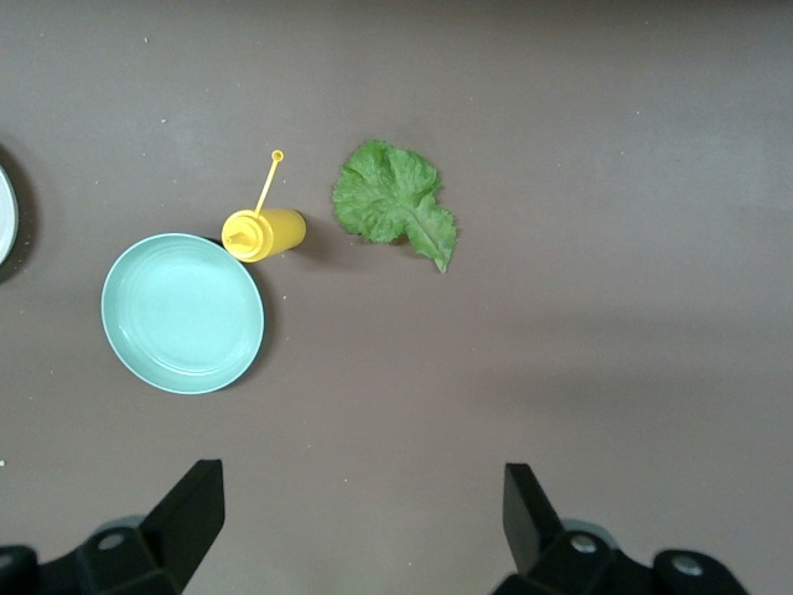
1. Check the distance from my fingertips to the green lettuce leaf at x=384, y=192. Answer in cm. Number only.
43.0
